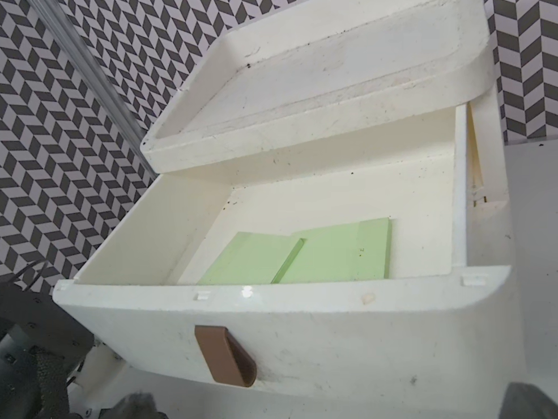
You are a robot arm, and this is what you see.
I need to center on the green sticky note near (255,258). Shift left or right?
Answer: left
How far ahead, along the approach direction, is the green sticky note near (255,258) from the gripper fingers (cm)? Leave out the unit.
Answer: 17.1
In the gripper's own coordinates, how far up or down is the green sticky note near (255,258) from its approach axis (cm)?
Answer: down by 8.9
